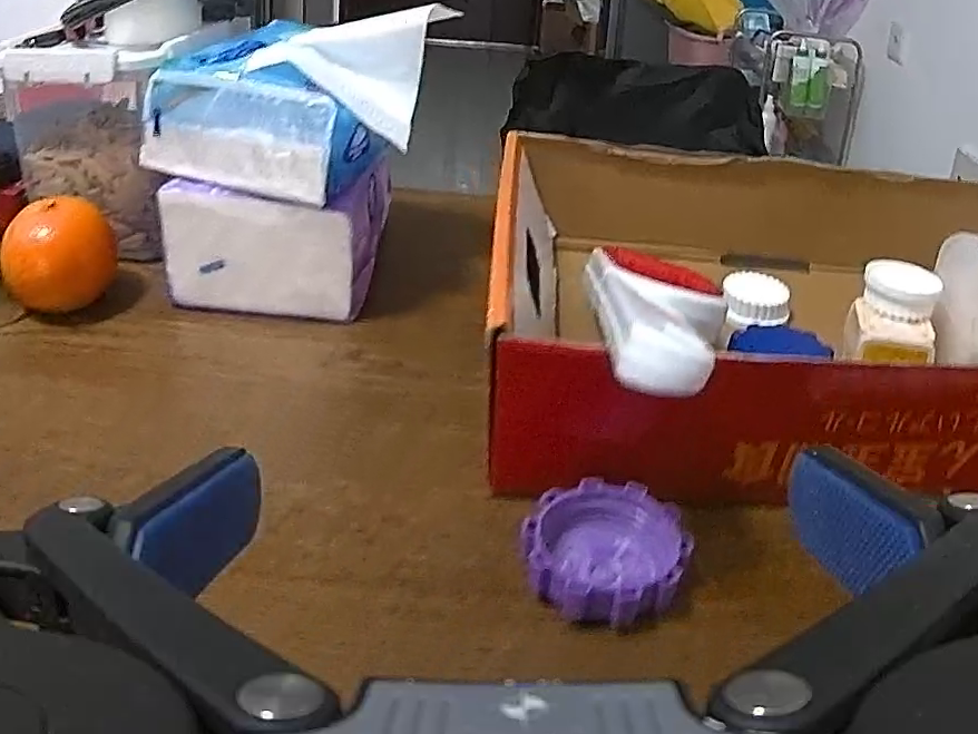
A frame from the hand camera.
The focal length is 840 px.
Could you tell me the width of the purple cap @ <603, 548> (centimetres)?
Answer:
The purple cap @ <603, 548>: about 6 centimetres.
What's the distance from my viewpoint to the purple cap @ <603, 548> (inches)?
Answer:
Looks like 11 inches.
